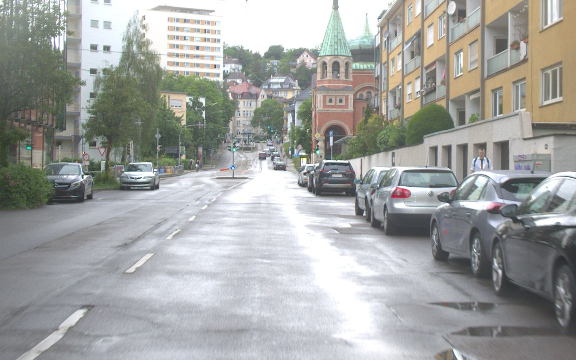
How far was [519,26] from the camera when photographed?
44278 millimetres

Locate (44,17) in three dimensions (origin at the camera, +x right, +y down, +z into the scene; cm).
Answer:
(-781, -510, 3330)

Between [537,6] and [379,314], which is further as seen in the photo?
[537,6]

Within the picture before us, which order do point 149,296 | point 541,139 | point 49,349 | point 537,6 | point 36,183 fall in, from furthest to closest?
point 537,6 → point 36,183 → point 541,139 → point 149,296 → point 49,349

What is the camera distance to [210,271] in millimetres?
13423

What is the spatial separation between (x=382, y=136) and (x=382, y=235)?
147ft

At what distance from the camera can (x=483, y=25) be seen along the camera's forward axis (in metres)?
51.5

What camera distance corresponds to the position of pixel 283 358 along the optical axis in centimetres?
777

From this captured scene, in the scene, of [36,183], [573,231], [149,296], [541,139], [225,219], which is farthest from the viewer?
[36,183]

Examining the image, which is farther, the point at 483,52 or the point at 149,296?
the point at 483,52

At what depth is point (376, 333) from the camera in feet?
29.8

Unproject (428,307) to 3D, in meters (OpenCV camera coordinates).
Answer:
(1.48, 1.35, 10.67)

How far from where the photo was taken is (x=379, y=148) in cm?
6964

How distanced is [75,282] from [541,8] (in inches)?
1234

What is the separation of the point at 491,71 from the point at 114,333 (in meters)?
42.0

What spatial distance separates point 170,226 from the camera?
2121 centimetres

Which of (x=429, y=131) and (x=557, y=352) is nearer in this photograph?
(x=557, y=352)

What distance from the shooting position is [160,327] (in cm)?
932

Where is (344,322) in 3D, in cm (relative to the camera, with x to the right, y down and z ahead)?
(54, 135, 956)

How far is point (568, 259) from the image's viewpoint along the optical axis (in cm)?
942

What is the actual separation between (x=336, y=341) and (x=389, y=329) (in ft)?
2.82

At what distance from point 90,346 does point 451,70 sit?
56175mm

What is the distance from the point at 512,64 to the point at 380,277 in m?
34.6
